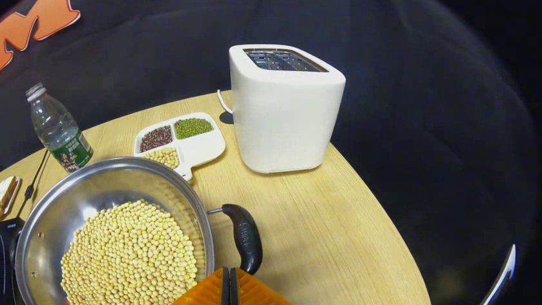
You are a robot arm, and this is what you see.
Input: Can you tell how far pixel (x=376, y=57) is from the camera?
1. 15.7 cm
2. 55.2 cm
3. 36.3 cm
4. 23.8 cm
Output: 2
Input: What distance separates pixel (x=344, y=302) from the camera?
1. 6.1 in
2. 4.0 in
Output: 1
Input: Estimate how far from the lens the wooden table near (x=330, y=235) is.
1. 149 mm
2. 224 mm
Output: 2
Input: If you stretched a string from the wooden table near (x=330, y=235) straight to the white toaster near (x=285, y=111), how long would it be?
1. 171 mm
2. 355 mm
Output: 1
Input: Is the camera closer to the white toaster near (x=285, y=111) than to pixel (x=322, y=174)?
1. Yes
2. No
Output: 1
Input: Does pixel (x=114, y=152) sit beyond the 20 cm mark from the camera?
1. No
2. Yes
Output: 2
